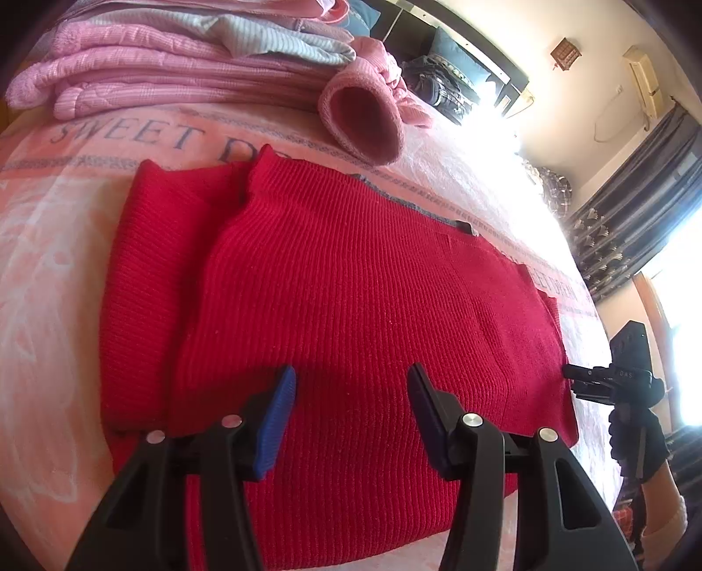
Query: For this image, is the point at 236,294 less than 27 cm away from the camera? Answer yes or no.
Result: yes
Query: what is distance of the point at 484,309 to the camera
Answer in a sentence.
Result: The distance from the camera to the point at 484,309 is 22.0 cm.
Query: Which has more distance from the camera: the point at 310,223 or the point at 143,353? Answer in a sentence.
Result: Comparing how far the point at 143,353 and the point at 310,223 are from the camera, the farther is the point at 310,223.
